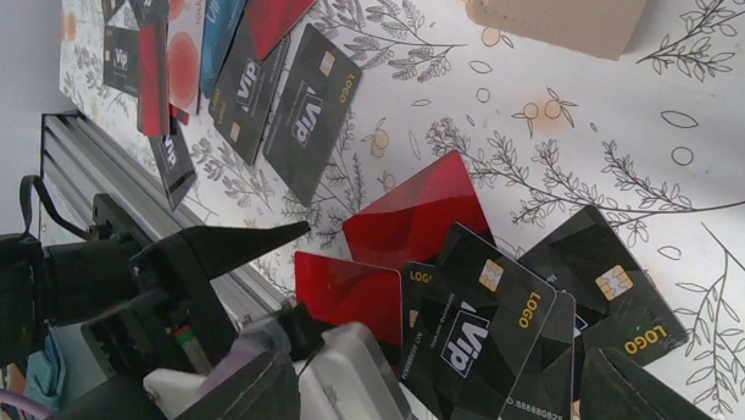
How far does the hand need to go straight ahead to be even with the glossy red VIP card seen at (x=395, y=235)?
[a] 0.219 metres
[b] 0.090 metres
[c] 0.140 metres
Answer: [c]
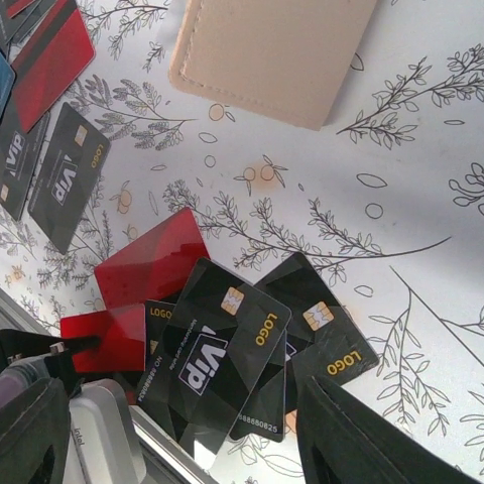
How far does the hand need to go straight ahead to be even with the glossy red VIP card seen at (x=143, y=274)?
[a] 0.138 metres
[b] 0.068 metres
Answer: [a]
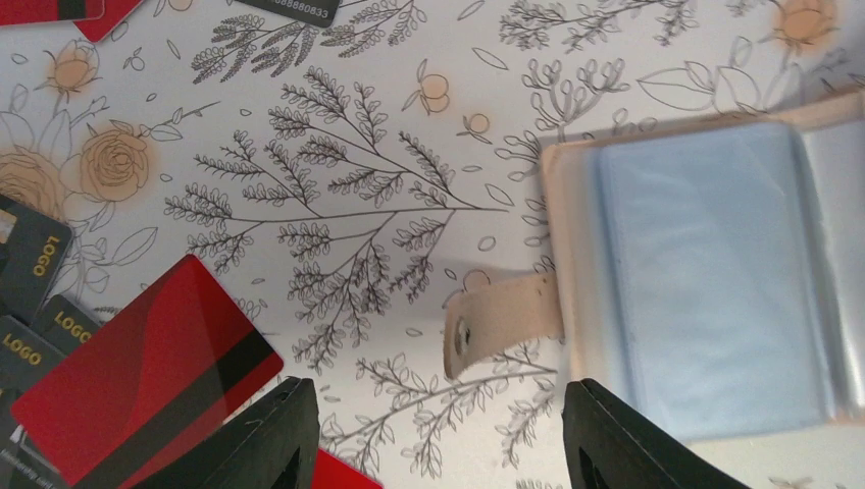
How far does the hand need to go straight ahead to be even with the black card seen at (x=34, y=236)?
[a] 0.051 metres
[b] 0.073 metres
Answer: [b]
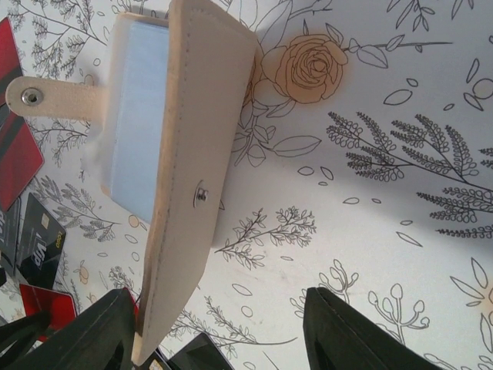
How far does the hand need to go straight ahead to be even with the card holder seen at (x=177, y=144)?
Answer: 0.013 metres
